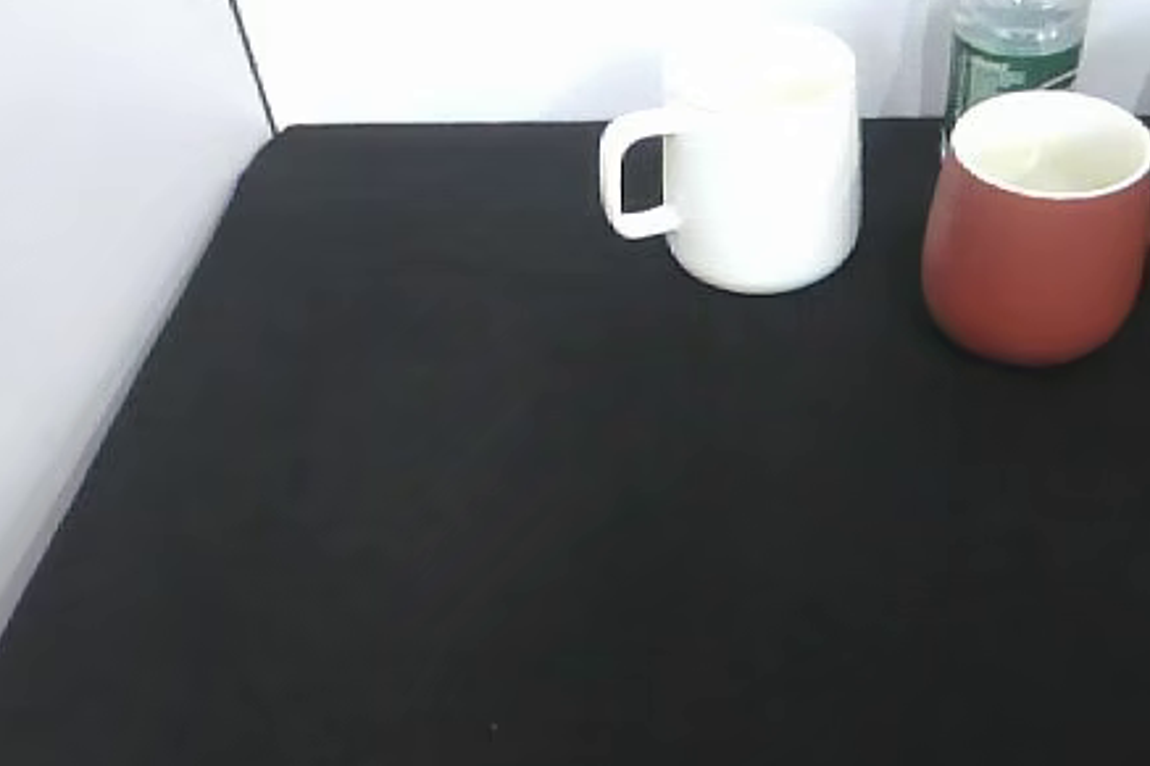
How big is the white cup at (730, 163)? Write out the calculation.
Actual span ~ 11.3 cm
Edge pixels: (730, 30), (730, 288)
Apparent span = 288 - 30 = 258 px
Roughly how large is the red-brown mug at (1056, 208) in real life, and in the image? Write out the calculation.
Actual span ~ 10.8 cm
Edge pixels: (1013, 361), (1088, 98)
Apparent span = sqrt((1088 - 1013)**2 + (361 - 98)**2) = 273 px
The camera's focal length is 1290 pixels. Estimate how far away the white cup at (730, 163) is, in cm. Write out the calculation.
Distance from the camera = focal length * actual span / apparent span = 1290 * 11.3 / 258 = 56.5 cm
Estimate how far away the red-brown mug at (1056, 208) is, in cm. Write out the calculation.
Distance from the camera = focal length * actual span / apparent span = 1290 * 10.8 / 273 = 51.0 cm
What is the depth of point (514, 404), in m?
0.51
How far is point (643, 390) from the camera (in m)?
0.51
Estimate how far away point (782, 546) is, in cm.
45.2
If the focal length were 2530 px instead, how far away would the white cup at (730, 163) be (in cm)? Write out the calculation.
Distance from the camera = focal length * actual span / apparent span = 2530 * 11.3 / 258 = 110.8 cm
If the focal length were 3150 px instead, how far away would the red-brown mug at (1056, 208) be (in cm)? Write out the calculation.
Distance from the camera = focal length * actual span / apparent span = 3150 * 10.8 / 273 = 124.6 cm
